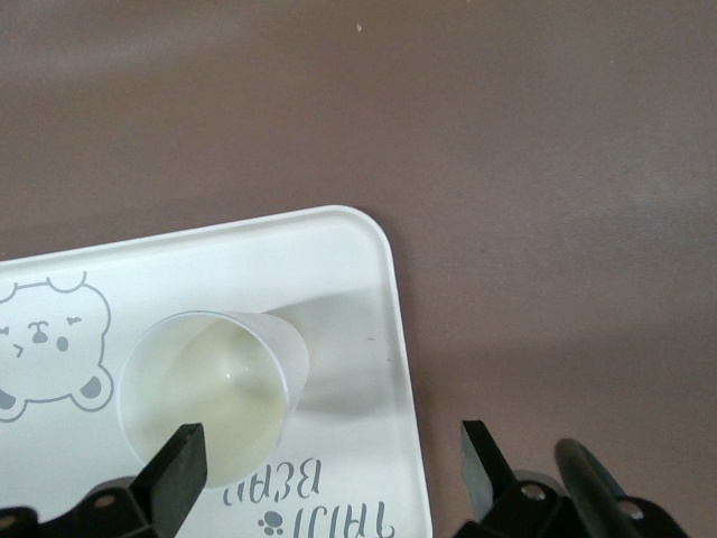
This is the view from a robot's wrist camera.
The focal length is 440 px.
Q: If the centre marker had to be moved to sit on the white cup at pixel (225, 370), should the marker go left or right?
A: left
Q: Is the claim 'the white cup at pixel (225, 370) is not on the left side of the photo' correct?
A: no
